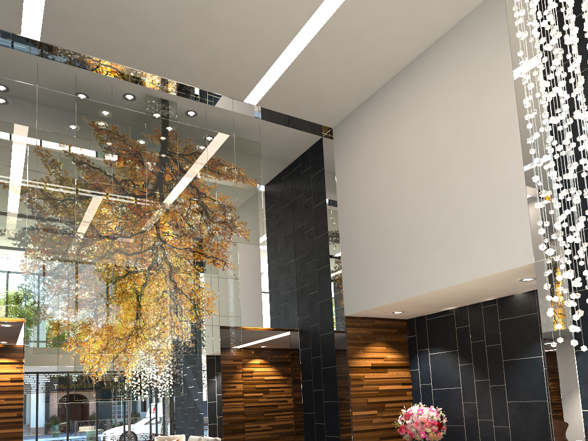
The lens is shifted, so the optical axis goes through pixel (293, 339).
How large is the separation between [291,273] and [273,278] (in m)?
0.39

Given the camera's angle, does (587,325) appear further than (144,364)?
No

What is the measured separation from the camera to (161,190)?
6.93 metres

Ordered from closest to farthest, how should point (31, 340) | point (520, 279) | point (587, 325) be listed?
point (587, 325)
point (520, 279)
point (31, 340)

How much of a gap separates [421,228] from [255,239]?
2.55 meters

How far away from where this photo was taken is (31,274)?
5.94 metres

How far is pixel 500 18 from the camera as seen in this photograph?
5452 mm

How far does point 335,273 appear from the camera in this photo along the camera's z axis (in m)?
8.00

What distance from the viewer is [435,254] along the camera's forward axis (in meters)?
6.18

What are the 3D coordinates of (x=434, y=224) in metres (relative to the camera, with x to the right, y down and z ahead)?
(1.76, -1.44, 6.20)

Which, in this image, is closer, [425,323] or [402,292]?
[402,292]

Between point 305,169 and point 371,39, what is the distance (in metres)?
2.88

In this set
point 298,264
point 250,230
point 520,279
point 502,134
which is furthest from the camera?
point 298,264

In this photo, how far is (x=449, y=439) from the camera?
7.57 m

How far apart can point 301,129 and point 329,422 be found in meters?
4.83

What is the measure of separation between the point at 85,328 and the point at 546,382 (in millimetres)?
5831

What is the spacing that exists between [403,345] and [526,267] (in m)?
3.24

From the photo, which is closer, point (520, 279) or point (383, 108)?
point (520, 279)

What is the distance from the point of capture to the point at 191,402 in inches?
303

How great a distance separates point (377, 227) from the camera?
23.4 feet

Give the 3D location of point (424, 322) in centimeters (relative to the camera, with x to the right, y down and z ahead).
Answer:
(212, -28, 807)

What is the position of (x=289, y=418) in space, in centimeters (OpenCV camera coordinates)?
(-12, 190, 1192)

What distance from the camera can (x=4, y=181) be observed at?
5.91 m
